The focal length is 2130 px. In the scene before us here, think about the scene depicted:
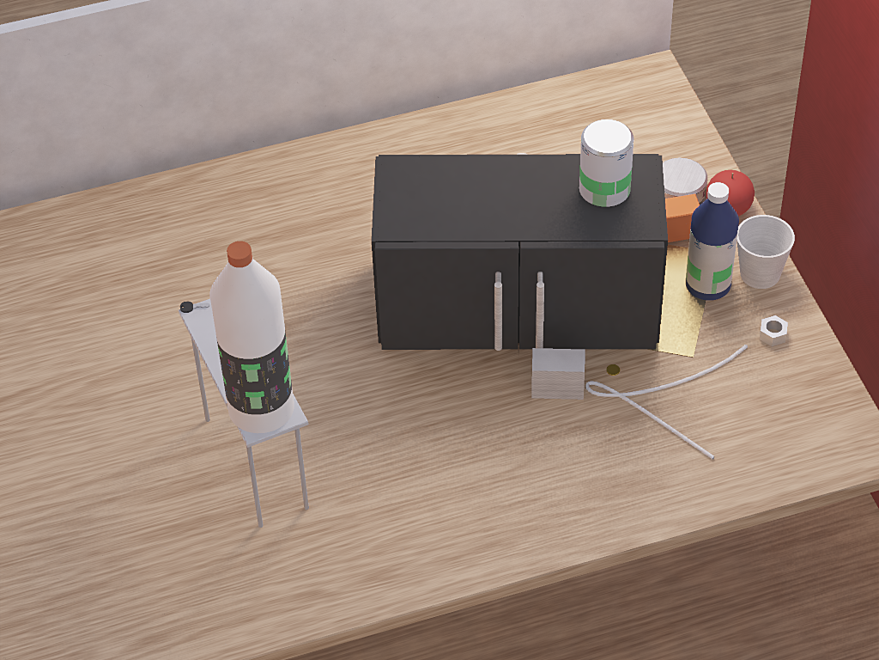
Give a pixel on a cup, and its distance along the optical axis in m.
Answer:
[763, 249], 3.275 m

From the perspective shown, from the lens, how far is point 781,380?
3.138 meters

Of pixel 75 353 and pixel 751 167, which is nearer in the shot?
pixel 75 353

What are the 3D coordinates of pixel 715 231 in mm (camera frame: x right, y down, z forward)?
(405, -144, 3127)

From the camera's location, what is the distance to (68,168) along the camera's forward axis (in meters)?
3.414

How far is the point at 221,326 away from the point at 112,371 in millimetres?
561

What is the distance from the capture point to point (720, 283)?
321.2 centimetres

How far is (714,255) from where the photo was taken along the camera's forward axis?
316.1 centimetres

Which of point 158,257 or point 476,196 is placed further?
point 158,257

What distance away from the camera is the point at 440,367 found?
10.395 feet

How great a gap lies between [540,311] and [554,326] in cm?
8.5

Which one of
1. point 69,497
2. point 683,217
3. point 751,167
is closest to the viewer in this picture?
point 69,497

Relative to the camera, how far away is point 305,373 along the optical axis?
124.69 inches

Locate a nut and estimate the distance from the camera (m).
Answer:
(772, 336), 3.166 m

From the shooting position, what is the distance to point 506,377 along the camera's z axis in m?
3.153

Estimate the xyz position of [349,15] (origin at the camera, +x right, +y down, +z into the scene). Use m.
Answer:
(-0.141, -0.495, 3.360)

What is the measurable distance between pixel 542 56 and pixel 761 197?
3.393 feet

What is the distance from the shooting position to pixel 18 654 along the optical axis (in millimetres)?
2866

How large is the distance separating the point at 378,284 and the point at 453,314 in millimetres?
125
